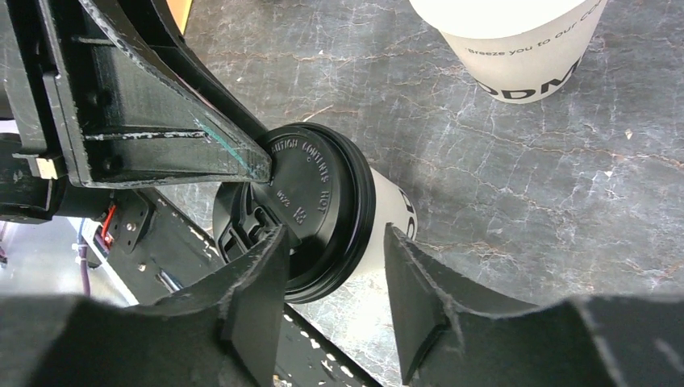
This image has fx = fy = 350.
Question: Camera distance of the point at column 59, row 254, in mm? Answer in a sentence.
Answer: Relative to the camera, the point at column 59, row 254 sits at a depth of 523 mm.

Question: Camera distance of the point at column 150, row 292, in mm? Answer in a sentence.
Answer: Relative to the camera, the point at column 150, row 292 sits at a depth of 391 mm.

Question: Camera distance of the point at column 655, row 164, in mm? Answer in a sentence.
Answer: Relative to the camera, the point at column 655, row 164 sits at a depth of 190 mm.

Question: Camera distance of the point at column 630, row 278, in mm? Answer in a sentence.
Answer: Relative to the camera, the point at column 630, row 278 sits at a depth of 189 mm.

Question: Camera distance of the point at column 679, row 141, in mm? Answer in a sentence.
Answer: Relative to the camera, the point at column 679, row 141 sits at a depth of 187 mm.

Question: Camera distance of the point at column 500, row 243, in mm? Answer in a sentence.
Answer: Relative to the camera, the point at column 500, row 243 sits at a depth of 224 mm.

